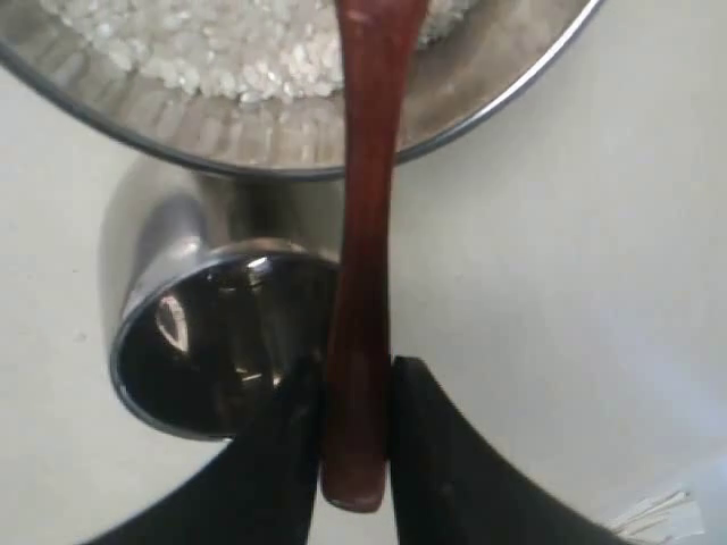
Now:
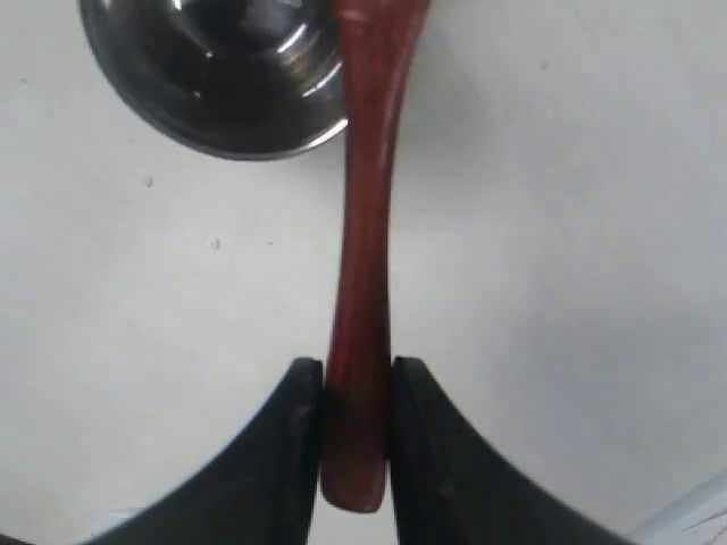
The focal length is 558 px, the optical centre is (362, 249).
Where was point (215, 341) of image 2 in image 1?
[107, 465]
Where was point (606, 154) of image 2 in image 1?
[489, 340]
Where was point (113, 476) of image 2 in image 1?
out of view
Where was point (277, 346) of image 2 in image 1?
[169, 469]
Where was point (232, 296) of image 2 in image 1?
[135, 431]
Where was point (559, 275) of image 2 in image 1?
hidden
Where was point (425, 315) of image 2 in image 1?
hidden
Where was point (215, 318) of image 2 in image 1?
[112, 447]
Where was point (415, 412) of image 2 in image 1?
on the gripper
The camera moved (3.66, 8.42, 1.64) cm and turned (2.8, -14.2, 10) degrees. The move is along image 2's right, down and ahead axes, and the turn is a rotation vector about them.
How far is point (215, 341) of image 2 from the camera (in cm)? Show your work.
Same point in image 1: (107, 465)
Lens distortion: small
With the camera's turn undone = (107, 465) rotated by (-2.8, 14.2, -10) degrees = (296, 508)
Disparity in y = 508 - 341 = 167 px
Pixels from centre = 508 - 249 = 259 px
Depth = (focal length * move down - pixels from centre * move ahead) / disparity = (558 * 8.42 - 259 * 1.64) / 167 = (4698.36 - 424.76) / 167 = 4273.6 / 167 = 25.6 cm
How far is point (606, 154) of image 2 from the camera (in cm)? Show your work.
Same point in image 1: (489, 340)
Lens distortion: small
With the camera's turn undone = (489, 340) rotated by (-2.8, 14.2, -10) degrees = (666, 340)
Disparity in y = 340 - 154 = 186 px
Pixels from centre = 340 - 249 = 91 px
Depth = (focal length * move down - pixels from centre * move ahead) / disparity = (558 * 8.42 - 91 * 1.64) / 186 = (4698.36 - 149.24) / 186 = 4549.12 / 186 = 24.5 cm
